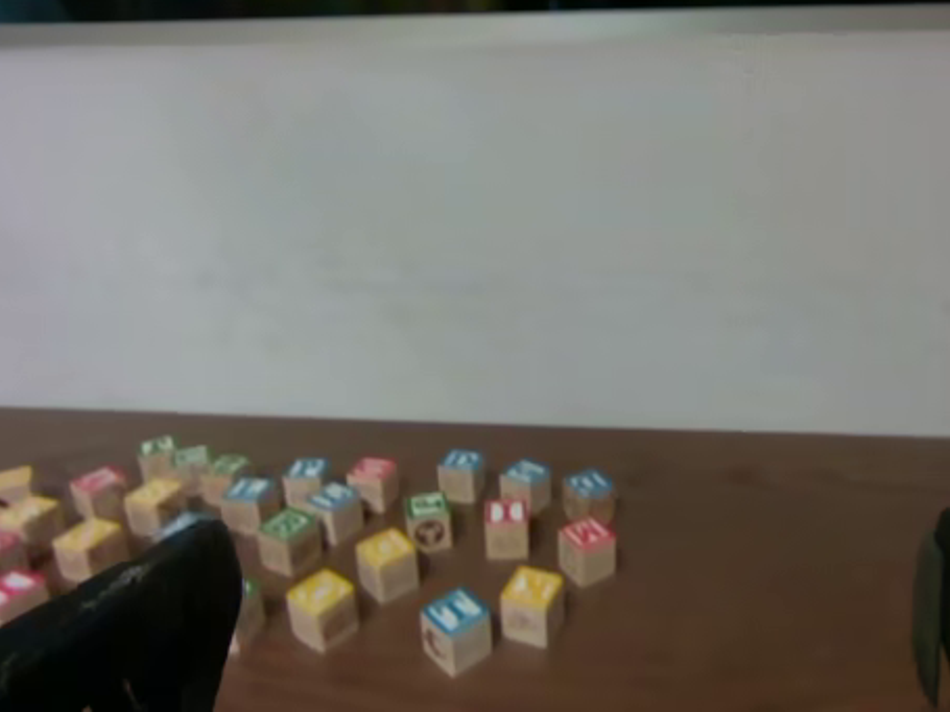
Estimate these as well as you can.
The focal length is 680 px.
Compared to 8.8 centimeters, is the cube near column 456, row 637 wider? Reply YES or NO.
NO.
